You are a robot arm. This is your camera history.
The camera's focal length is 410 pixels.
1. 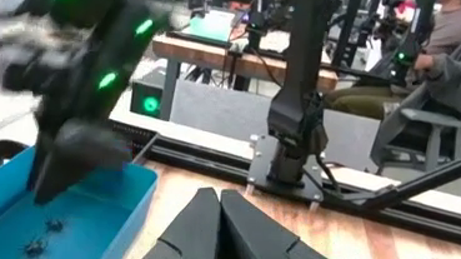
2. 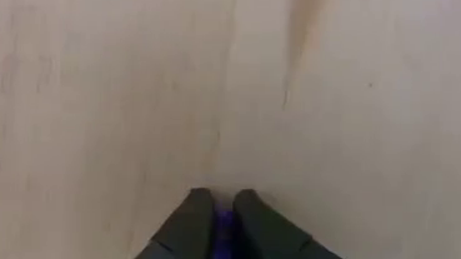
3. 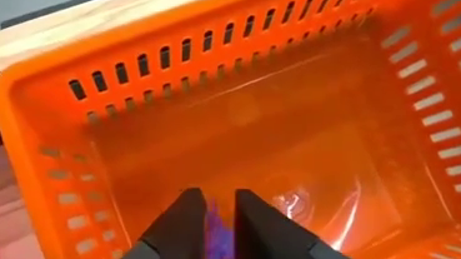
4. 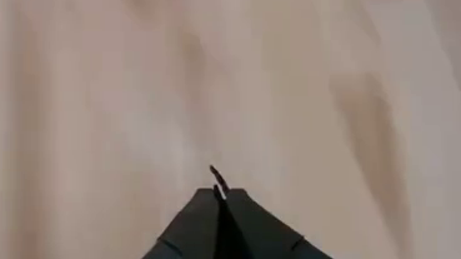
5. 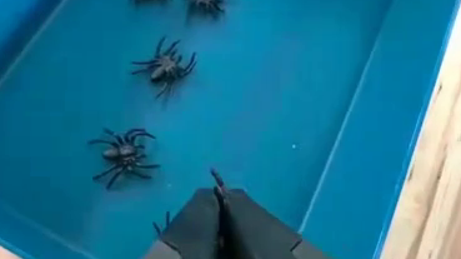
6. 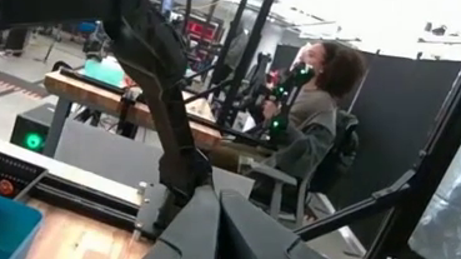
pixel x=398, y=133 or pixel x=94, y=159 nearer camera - Pixel x=94, y=159.
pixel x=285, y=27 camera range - 198 inches.
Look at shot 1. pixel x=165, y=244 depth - 3 inches.
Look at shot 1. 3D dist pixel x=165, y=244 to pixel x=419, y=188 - 26 inches.
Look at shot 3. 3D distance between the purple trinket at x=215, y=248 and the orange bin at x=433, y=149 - 4 inches.
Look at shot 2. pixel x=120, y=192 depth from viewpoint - 4 inches.
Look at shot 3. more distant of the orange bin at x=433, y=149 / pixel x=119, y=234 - The orange bin at x=433, y=149.
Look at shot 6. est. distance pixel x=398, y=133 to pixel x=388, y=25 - 79 inches.
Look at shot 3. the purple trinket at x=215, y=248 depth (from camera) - 6 inches.
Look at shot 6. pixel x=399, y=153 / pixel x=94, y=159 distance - 97 inches.
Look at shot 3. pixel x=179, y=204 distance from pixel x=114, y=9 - 4 inches.
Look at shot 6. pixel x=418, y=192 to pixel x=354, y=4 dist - 181 inches.
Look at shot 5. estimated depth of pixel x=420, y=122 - 6 inches.
